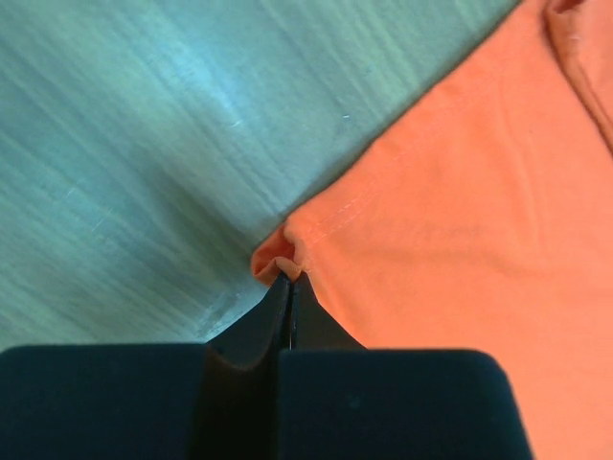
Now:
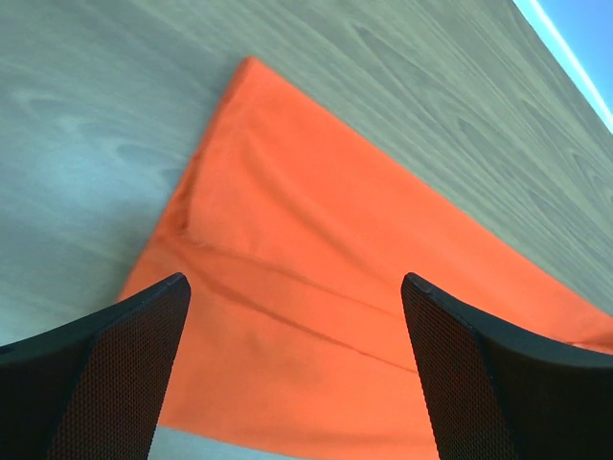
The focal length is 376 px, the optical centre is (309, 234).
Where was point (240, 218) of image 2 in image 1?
[596, 41]
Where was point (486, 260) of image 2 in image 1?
out of view
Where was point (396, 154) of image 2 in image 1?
out of view
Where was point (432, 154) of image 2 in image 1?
out of view
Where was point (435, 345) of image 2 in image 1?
on the gripper
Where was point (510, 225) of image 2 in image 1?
out of view
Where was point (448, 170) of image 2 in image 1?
out of view
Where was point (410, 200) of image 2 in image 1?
out of view
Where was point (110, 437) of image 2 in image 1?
on the gripper
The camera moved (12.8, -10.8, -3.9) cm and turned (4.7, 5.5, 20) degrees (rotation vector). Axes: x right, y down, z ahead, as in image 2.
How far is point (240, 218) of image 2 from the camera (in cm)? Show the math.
In image 1: (596, 41)
Lens distortion: small
Corrected for the turn = (596, 41) rotated by (-4.7, -5.5, -20) degrees = (464, 16)
Disparity in x = 464 - 240 = 224 px
Pixels from centre = 464 - 309 = 155 px
Depth = (focal length × move right - pixels from centre × move ahead) / disparity = (376 × 12.8 - 155 × (-3.9)) / 224 = (4812.8 - (-604.5)) / 224 = 5417.3 / 224 = 24.2 cm
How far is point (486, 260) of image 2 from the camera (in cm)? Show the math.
In image 1: out of view, so can't triangulate
Estimated depth ≈ 34.7 cm
